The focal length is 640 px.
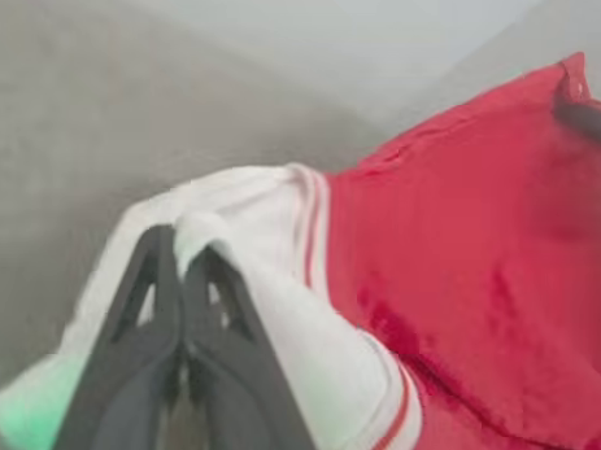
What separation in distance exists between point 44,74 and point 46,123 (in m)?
0.03

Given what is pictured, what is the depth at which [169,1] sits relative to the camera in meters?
0.54

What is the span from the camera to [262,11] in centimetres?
57.7

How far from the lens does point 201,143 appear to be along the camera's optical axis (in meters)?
0.32

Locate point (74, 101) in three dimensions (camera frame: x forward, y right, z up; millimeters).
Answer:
(285, -105, 58)

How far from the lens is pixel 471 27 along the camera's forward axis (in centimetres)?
68.1

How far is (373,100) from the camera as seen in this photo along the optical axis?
72.3cm

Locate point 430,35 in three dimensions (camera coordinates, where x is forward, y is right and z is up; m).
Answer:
(0.671, 0.132, 0.195)

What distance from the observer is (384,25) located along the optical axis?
639 millimetres

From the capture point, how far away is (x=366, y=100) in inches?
28.33

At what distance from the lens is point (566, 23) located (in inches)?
28.35

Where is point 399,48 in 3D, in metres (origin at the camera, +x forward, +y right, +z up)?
(0.672, 0.101, 0.183)

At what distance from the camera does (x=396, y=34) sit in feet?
2.15
